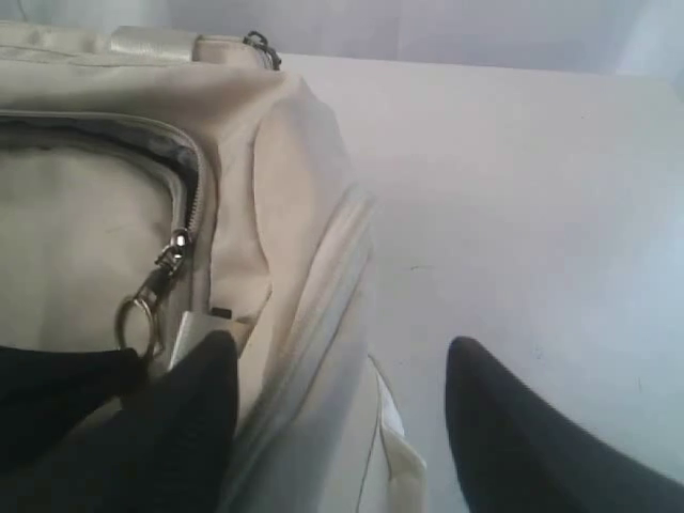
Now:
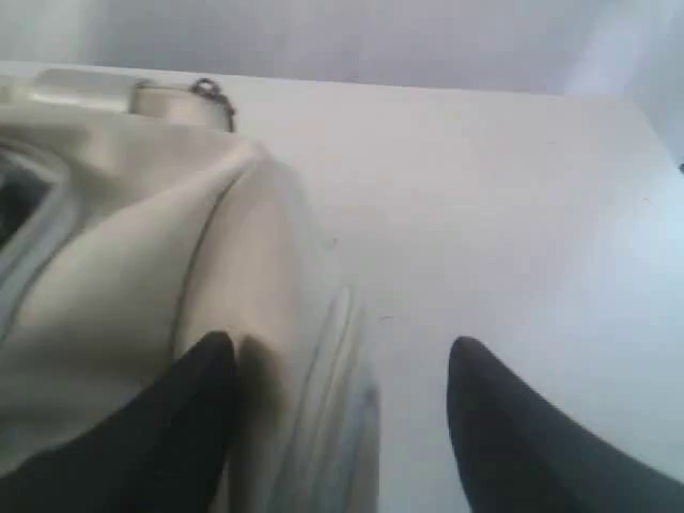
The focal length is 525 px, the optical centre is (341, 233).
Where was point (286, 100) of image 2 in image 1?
[329, 76]
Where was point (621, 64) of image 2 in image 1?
[661, 43]
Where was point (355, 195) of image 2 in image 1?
[389, 160]
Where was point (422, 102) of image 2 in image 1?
[458, 77]
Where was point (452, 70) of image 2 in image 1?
[490, 49]
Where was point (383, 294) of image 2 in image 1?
[412, 247]
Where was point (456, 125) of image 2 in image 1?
[490, 99]
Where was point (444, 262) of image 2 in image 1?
[471, 221]
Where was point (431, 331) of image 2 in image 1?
[455, 280]
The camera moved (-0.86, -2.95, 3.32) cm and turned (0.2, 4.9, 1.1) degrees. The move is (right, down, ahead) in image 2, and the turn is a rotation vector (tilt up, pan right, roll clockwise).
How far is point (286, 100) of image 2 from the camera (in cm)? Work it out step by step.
In image 1: (329, 76)
Lens distortion: small
Without the rotation = (329, 76) rotated by (-0.2, -4.9, -1.1) degrees = (281, 78)
Shift in y = 78 − 100 = -22 px
Pixels from centre = 78 − 233 = -155 px
Depth = (focal length × move down − pixels from centre × move ahead) ÷ shift = (525 × (-2.95) − (-155) × 3.32) ÷ (-22) = (-1548.75 − (-514.6)) ÷ (-22) = -1034.15 ÷ (-22) = 47.0 cm
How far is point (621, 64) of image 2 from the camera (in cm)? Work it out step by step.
In image 1: (661, 43)
Lens distortion: small
Without the rotation = (661, 43) rotated by (-0.2, -4.9, -1.1) degrees = (599, 48)
Shift in x = 599 − 621 = -22 px
Pixels from centre = 599 − 341 = 258 px
Depth = (focal length × move right − pixels from centre × move ahead) ÷ shift = (525 × (-0.86) − 258 × 3.32) ÷ (-22) = (-451.5 − 856.56) ÷ (-22) = -1308.06 ÷ (-22) = 59.5 cm
